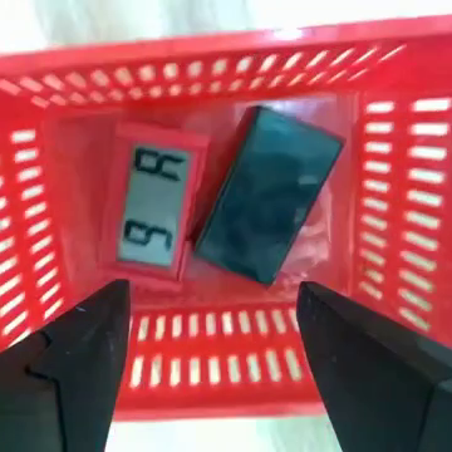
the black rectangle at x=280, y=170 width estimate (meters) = 0.033
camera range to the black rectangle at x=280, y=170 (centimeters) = 14.6
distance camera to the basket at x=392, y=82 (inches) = 5.2
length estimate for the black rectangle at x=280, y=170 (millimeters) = 60
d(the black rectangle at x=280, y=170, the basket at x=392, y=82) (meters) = 0.045
